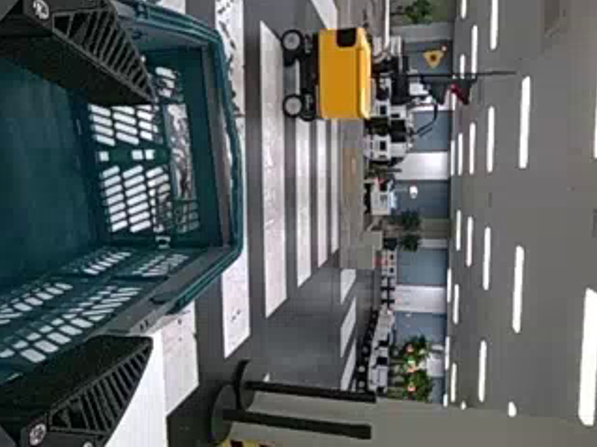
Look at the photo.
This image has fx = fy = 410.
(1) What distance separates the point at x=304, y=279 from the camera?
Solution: 4.33 metres
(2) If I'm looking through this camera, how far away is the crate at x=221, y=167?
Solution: 0.37 metres
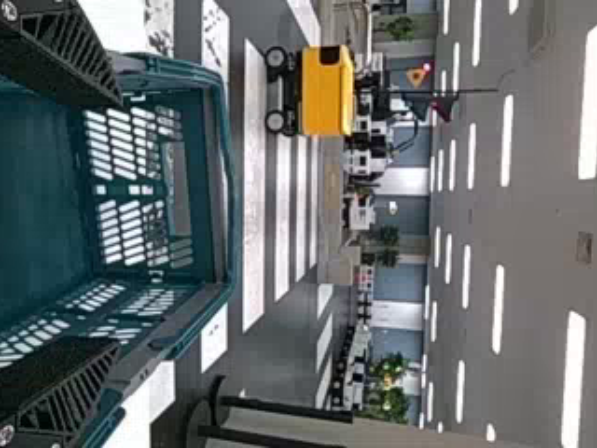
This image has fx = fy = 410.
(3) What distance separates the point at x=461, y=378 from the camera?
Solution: 8.09 metres
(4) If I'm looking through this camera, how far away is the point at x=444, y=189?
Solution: 11.22 metres
